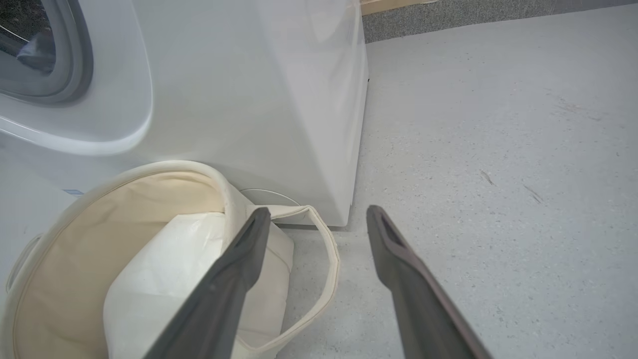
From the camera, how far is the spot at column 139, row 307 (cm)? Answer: 32.9 centimetres.
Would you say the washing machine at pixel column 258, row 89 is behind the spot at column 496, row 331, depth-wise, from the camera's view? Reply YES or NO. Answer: NO.
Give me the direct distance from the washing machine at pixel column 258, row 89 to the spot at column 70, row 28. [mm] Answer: 182 millimetres.
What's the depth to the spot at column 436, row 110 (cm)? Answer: 54.4 centimetres.
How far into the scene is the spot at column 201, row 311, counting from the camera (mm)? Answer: 63 millimetres.
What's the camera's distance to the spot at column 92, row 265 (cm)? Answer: 35.7 centimetres.
